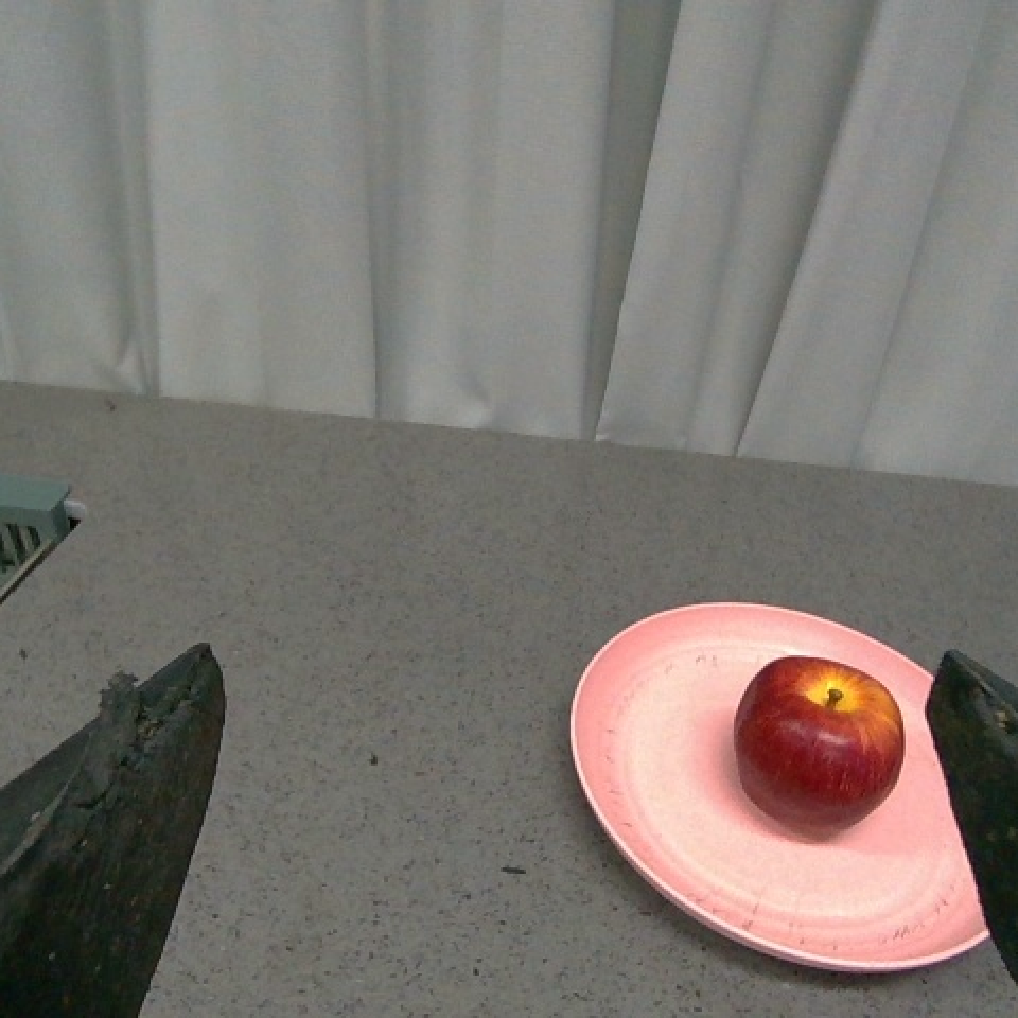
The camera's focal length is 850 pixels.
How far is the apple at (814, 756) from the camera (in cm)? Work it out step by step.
Real size ≈ 8.3 cm
Opposite edges: (796, 830), (838, 662)
Size in the image = √((838 - 796)² + (830 - 662)²) = 173 px
Distance from the camera = focal length · real size / size in the image = 850 · 8.3 / 173 = 40.8 cm
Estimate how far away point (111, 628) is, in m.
0.52
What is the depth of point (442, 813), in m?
0.42
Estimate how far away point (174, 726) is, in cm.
8.4
